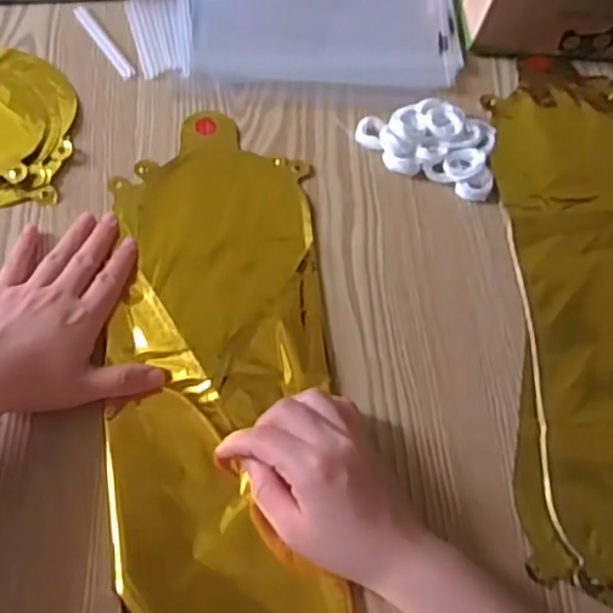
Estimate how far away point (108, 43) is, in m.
0.556
